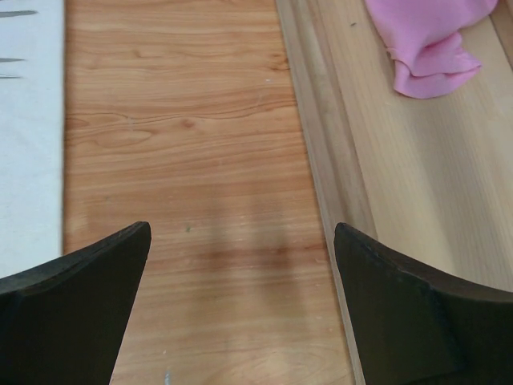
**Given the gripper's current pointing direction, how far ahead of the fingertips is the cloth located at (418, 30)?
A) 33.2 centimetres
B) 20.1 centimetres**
B

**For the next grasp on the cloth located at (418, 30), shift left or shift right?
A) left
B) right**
B

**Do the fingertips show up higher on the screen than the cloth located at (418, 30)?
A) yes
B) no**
B

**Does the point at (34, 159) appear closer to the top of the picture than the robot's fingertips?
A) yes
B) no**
A

